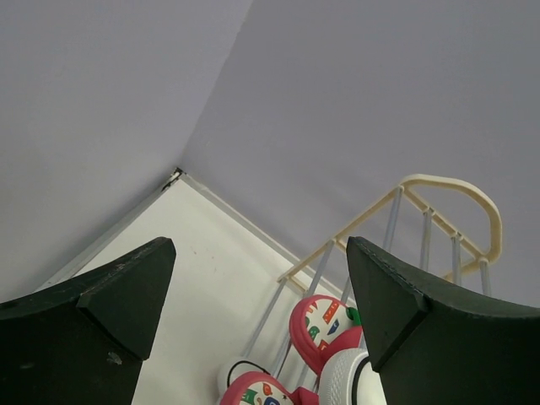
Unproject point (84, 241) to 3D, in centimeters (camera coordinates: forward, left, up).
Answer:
(55.4, 31.7, -5.8)

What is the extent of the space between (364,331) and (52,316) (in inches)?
4.08

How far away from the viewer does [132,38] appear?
327mm

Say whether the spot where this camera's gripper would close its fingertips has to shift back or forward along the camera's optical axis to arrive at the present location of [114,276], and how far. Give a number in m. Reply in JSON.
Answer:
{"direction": "back", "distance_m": 0.053}

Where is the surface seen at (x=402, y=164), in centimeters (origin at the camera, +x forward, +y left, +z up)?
(56.5, -22.4, 7.4)

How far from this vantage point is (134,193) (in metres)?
0.63

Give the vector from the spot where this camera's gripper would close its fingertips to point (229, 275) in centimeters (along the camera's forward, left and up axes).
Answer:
(51.3, 8.1, -12.0)

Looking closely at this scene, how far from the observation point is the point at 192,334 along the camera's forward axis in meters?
0.56

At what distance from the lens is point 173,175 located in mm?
754

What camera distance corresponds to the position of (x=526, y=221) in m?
0.54

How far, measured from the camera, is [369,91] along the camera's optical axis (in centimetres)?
51.9

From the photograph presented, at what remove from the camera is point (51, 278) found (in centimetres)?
52.0

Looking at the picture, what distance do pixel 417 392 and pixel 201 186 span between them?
0.71 metres

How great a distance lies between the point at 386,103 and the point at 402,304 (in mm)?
492

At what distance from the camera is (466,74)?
459 millimetres

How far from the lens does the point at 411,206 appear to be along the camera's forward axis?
59.6 centimetres

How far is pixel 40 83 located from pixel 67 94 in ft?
0.12

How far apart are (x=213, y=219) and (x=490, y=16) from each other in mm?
576

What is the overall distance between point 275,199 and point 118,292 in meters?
0.62

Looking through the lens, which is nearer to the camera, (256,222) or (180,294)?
(180,294)

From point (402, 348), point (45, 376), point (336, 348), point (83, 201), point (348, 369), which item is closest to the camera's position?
point (45, 376)

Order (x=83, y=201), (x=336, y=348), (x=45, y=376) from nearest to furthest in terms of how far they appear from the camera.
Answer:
1. (x=45, y=376)
2. (x=336, y=348)
3. (x=83, y=201)

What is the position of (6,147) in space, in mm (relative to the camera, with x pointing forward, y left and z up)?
(280, 228, 51)

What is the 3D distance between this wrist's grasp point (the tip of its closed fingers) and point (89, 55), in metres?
0.26

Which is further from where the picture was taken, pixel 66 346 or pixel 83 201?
pixel 83 201

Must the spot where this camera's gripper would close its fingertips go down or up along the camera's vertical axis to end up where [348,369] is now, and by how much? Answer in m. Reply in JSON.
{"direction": "down", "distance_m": 0.091}

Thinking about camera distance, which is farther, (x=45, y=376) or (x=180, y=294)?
(x=180, y=294)
